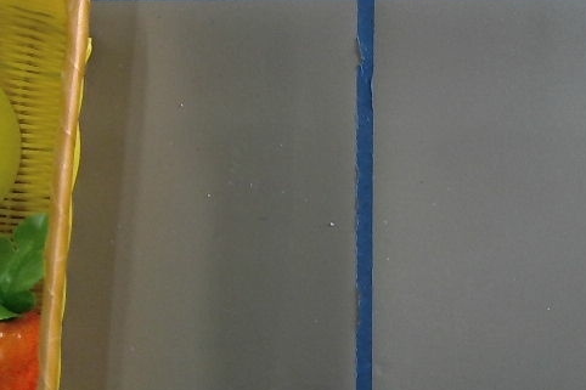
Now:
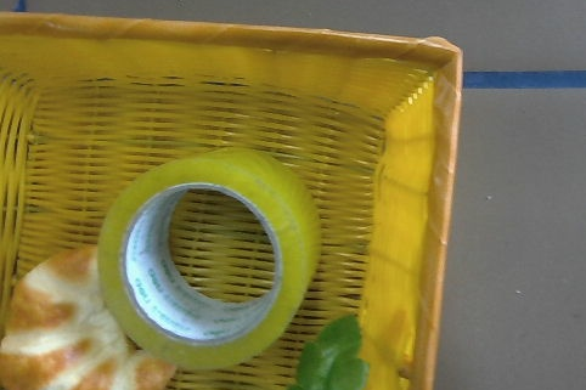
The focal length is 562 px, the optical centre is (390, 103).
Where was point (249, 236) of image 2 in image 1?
out of view
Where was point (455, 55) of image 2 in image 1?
out of view
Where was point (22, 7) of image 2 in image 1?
out of view
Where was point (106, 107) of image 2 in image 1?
out of view
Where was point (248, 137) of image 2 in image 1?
out of view
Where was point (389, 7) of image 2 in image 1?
out of view
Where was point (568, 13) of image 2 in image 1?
out of view
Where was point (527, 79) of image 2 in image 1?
out of view
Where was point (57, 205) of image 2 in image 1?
out of view
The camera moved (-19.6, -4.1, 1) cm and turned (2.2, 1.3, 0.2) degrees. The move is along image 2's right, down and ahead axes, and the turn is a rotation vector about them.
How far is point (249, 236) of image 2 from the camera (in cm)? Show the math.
Match in image 1: out of view, so can't triangulate
Estimated depth ≈ 33.3 cm
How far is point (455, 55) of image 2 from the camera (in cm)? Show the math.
Match in image 1: out of view, so can't triangulate
Estimated depth ≈ 27.1 cm
